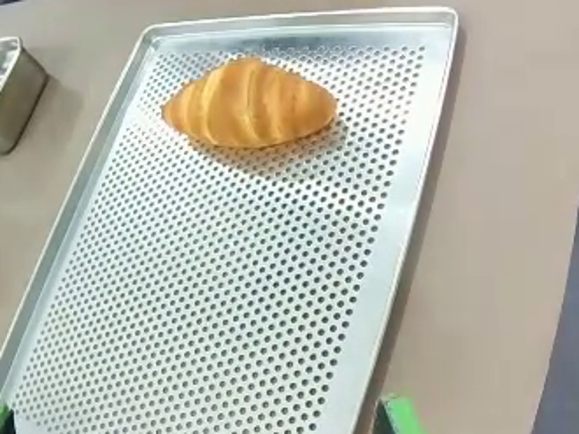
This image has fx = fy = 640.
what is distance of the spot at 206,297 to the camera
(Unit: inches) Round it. That's 17 inches.
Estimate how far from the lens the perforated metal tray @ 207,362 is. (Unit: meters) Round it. About 0.42 meters from the camera.
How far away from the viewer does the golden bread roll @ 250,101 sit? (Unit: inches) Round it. The golden bread roll @ 250,101 sits about 18 inches away.
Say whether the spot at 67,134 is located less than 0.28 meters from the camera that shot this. no
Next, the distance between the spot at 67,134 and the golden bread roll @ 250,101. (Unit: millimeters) Close to 236 millimeters.
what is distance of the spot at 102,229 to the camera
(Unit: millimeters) Somewhere near 511 millimeters.
